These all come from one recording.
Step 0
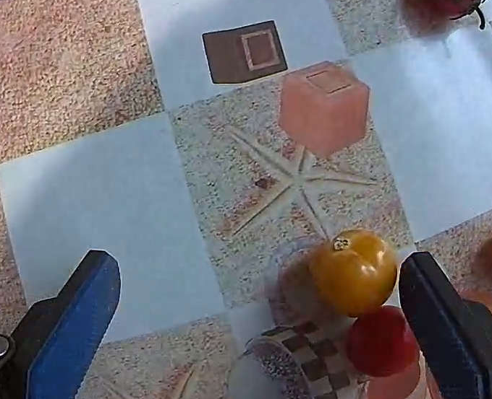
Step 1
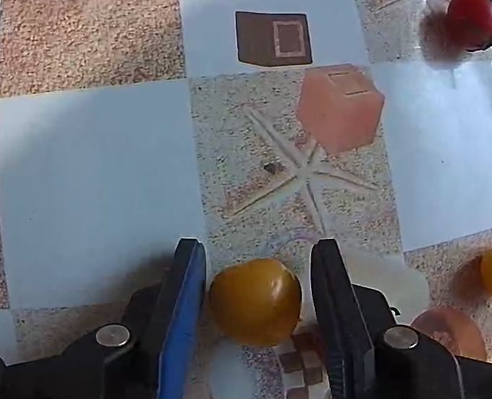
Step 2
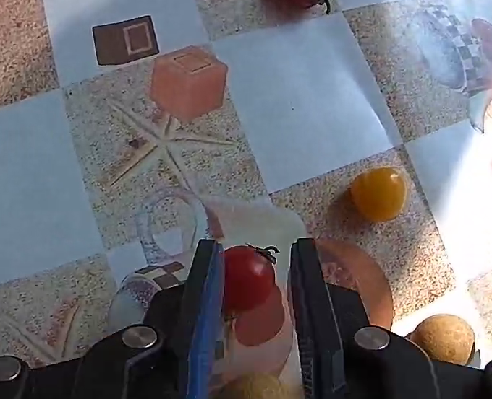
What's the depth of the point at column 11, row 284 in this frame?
5.7 in
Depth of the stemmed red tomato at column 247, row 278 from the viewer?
5.6 in
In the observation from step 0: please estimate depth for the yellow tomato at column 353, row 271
4.7 in
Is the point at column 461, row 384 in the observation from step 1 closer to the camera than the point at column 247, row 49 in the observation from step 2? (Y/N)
Y
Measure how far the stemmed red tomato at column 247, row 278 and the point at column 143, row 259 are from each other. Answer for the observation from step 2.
1.5 in
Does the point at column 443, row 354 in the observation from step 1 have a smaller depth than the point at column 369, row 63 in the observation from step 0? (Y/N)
Y
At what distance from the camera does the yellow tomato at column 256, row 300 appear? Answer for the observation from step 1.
4.6 in
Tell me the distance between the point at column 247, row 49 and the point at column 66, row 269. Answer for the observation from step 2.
4.4 in
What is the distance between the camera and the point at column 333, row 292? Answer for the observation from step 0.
4.8 in
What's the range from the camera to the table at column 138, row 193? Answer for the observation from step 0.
5.4 in
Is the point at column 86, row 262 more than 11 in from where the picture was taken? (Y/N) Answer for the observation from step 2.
N
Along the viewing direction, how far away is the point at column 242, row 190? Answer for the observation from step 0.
5.4 in
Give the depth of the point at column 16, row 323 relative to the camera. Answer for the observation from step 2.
5.7 in
